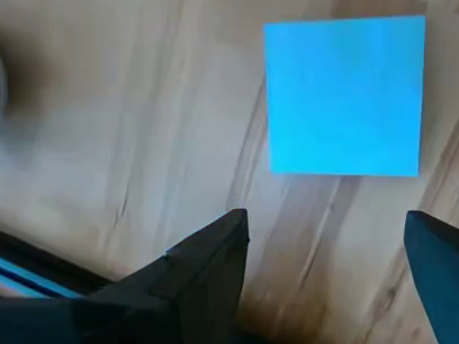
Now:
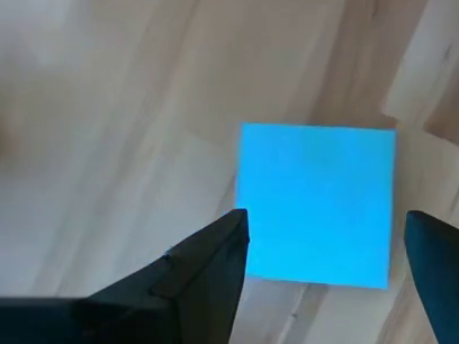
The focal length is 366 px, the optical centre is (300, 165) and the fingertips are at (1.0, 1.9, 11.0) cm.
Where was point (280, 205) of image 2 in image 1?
[309, 104]
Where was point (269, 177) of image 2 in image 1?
[297, 77]
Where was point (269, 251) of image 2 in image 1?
[300, 150]
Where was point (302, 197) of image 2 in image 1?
[330, 95]
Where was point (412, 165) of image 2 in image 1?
[444, 52]
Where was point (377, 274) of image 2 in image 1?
[408, 164]
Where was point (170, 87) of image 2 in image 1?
out of view
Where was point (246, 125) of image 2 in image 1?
[270, 26]
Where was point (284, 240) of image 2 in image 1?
[315, 137]
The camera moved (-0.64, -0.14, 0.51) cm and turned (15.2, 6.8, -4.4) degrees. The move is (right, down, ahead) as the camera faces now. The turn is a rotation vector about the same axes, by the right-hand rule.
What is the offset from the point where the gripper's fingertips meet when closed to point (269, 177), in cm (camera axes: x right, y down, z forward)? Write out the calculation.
In image 1: (297, 77)
Lens distortion: small
With the camera's turn undone = (297, 77) rotated by (-15.2, -6.8, 4.4) degrees = (257, 174)
Disparity in x = 257 - 269 = -12 px
Pixels from centre = 257 - 300 = -43 px
Depth = (focal length · move right - pixels from centre · move ahead) / disparity = (366 · (-0.64) - (-43) · 0.51) / (-12) = (-234.24 - (-21.93)) / (-12) = -212.31 / (-12) = 17.7 cm
Right of the camera = (x - centre x) · depth / focal length = (269 - 300) · 17.7 / 366 = -1.5 cm
Down from the camera = (y - centre y) · depth / focal length = (177 - 165) · 17.7 / 366 = 0.6 cm
Offset = (right, down, depth) - fingertips = (-1.5, 0.6, 17.7) - (1.0, 1.9, 11.0) = (-2.5, -1.3, 6.7) cm
Is that point where the fingertips would close? no
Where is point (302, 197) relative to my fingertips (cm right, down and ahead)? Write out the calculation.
In image 1: (330, 95)
Lens distortion: small
With the camera's turn undone = (330, 95) rotated by (-15.2, -6.8, 4.4) degrees = (288, 194)
Disparity in x = 288 - 302 = -14 px
Pixels from centre = 288 - 300 = -12 px
Depth = (focal length · move right - pixels from centre · move ahead) / disparity = (366 · (-0.64) - (-12) · 0.51) / (-14) = (-234.24 - (-6.12)) / (-14) = -228.12 / (-14) = 16.3 cm
Right of the camera = (x - centre x) · depth / focal length = (302 - 300) · 16.3 / 366 = 0.1 cm
Down from the camera = (y - centre y) · depth / focal length = (197 - 165) · 16.3 / 366 = 1.4 cm
Offset = (right, down, depth) - fingertips = (0.1, 1.4, 16.3) - (1.0, 1.9, 11.0) = (-0.9, -0.5, 5.3) cm
Is that point where the fingertips would close? no
